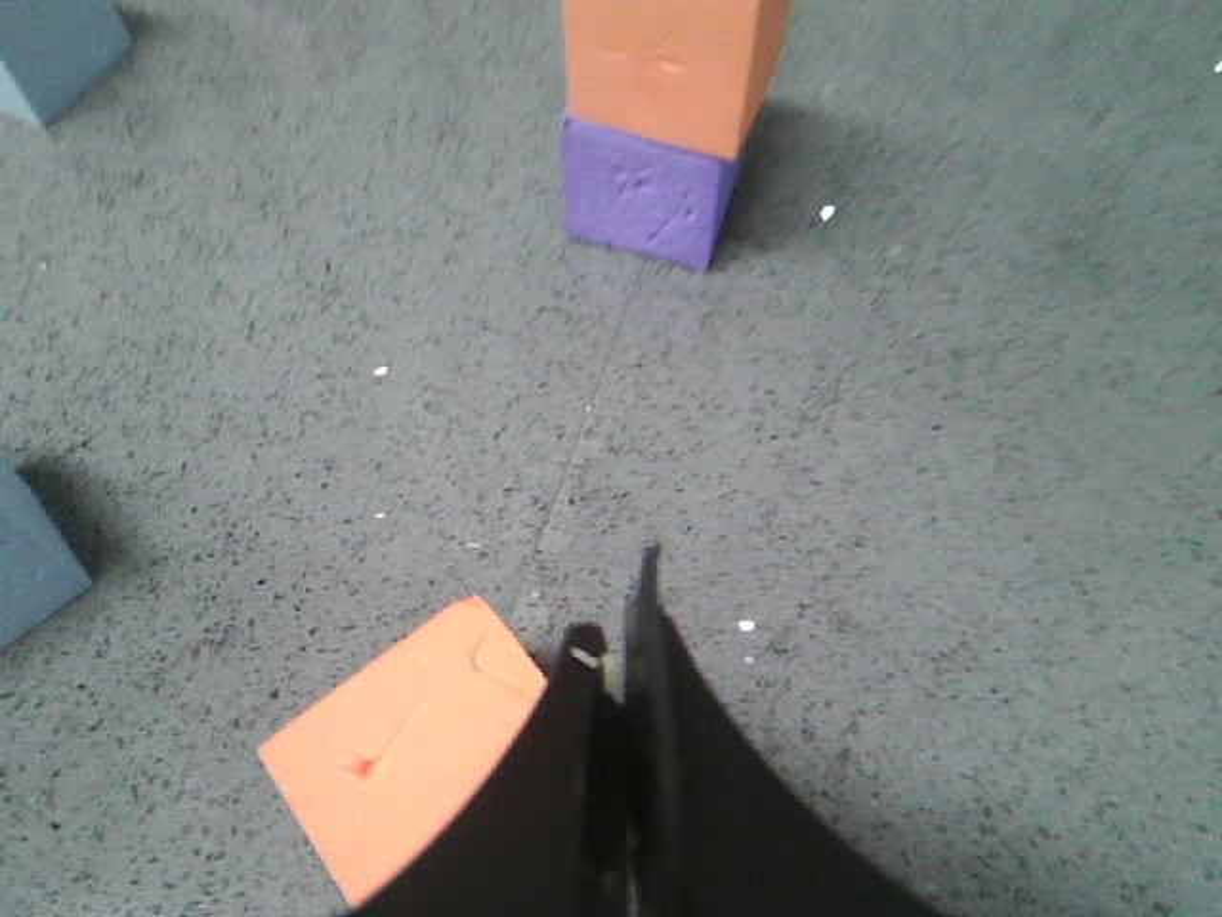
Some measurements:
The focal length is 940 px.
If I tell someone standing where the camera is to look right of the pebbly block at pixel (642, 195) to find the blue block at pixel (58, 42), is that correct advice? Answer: No
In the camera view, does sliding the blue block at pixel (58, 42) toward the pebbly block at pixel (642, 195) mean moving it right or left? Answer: Right
